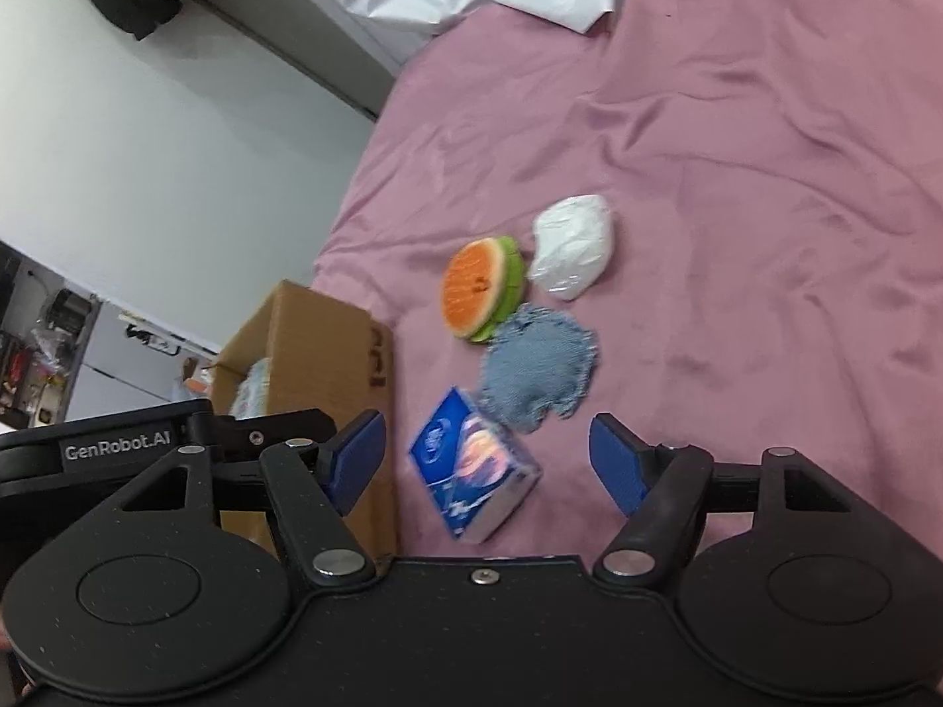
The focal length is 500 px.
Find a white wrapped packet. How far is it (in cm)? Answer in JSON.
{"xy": [571, 245], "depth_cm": 22.8}
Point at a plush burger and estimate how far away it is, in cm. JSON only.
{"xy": [482, 288], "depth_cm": 26.5}
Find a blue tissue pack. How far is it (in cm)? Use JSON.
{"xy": [475, 468], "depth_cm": 22.4}
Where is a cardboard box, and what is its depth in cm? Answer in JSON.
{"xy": [318, 342], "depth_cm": 31.4}
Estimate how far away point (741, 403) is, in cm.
16.1
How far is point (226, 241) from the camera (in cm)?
130.3
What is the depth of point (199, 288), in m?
1.250
